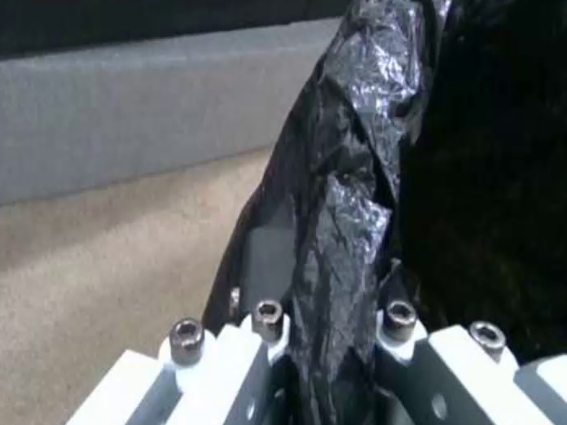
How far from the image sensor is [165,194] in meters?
0.597

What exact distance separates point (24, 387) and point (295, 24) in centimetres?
52.4

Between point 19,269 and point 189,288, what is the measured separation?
0.198 metres

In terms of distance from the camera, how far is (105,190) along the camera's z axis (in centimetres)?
55.0

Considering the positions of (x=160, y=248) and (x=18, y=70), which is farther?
(x=160, y=248)

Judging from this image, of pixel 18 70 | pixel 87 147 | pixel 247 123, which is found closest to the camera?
pixel 18 70

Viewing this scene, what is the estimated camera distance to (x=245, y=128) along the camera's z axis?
66.3 centimetres

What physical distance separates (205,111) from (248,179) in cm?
14.9

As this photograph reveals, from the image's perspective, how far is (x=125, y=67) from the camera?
1.413 feet

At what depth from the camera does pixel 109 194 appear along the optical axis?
55.1 centimetres

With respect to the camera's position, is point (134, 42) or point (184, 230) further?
point (184, 230)

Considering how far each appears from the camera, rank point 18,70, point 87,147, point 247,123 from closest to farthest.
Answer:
point 18,70 → point 87,147 → point 247,123

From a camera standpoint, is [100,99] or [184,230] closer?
[100,99]

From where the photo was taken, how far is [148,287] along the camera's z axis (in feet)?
1.651

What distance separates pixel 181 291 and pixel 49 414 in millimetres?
182

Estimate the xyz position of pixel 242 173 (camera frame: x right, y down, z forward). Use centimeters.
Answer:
(-7.3, -5.1, 69.3)

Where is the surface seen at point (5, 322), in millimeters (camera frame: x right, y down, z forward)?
(-298, 89, 414)

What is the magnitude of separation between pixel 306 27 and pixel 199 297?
1.239 ft

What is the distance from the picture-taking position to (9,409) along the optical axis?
1.225 feet

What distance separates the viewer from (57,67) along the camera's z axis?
38.2cm

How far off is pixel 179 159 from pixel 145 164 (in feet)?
0.188

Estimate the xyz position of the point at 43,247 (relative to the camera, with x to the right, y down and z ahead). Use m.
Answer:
(-0.293, 0.032, 0.475)

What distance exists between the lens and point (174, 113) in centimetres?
52.6
